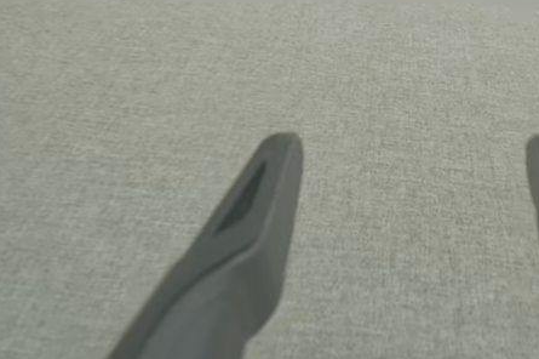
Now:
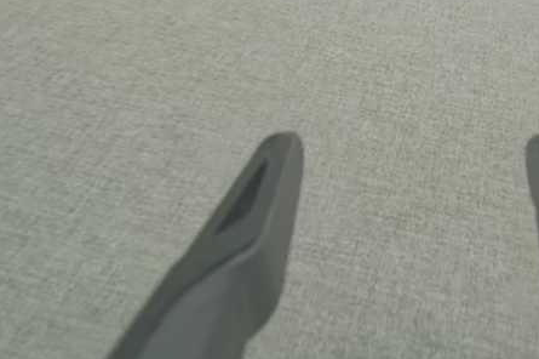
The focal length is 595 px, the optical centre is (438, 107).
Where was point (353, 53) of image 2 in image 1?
[103, 147]
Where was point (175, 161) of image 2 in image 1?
out of view
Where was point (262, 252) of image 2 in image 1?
on the gripper
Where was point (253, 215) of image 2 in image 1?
on the gripper
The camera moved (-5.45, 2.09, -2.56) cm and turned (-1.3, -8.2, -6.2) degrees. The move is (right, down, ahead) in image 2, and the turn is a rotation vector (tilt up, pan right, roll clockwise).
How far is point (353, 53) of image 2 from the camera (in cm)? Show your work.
Same point in image 1: (103, 147)
Lens distortion: small
Corrected for the turn = (103, 147) rotated by (1.3, 8.2, 6.2) degrees = (206, 102)
Disparity in x = 206 - 353 = -147 px
Pixels from centre = 206 - 438 = -232 px
Depth = (focal length * move right - pixels from centre * move ahead) / disparity = (595 * (-5.45) - (-232) * (-2.56)) / (-147) = (-3242.75 - 593.92) / (-147) = -3836.67 / (-147) = 26.1 cm
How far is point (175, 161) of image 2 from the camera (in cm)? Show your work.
Same point in image 1: out of view, so can't triangulate
Depth by eye: about 19.4 cm
